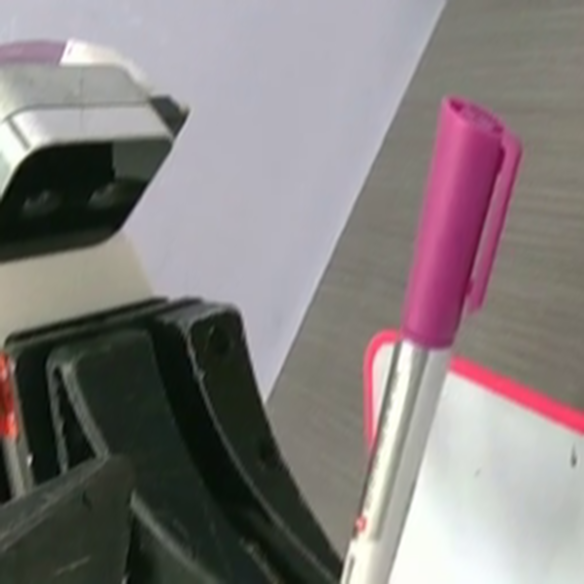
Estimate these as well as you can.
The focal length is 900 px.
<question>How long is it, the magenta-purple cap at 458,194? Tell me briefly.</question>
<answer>Estimated 42mm.</answer>
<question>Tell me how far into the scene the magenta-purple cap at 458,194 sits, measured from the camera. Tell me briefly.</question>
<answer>Estimated at 150mm.</answer>
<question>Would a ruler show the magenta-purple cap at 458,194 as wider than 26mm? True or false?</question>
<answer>false</answer>
